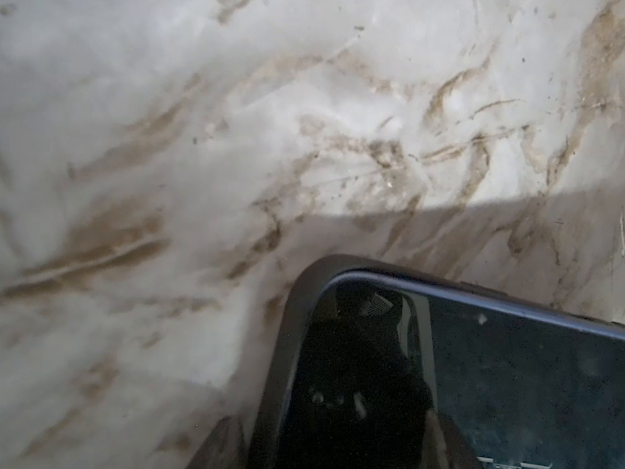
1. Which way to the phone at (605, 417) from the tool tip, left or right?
Right
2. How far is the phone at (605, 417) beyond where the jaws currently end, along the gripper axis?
10 mm
